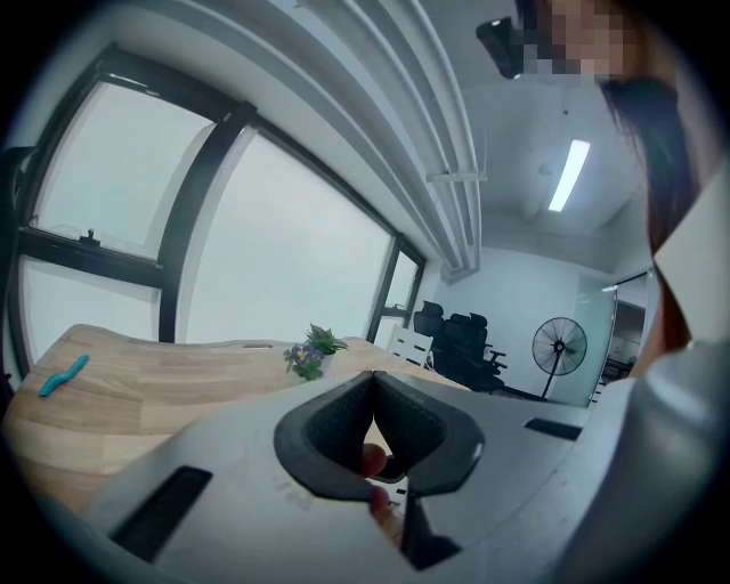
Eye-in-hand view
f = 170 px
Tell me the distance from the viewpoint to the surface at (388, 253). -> 177.2 centimeters
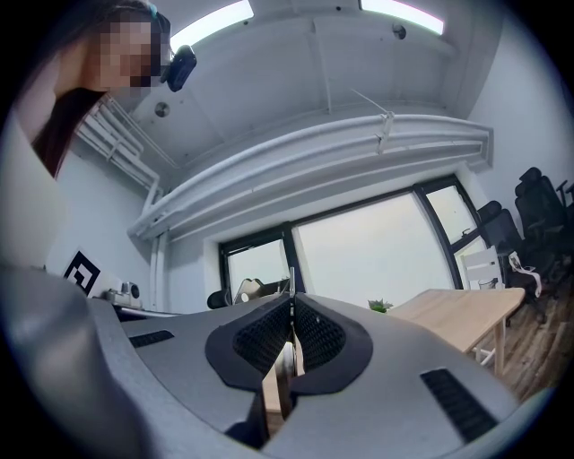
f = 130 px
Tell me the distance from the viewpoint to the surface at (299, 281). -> 126.6 centimeters
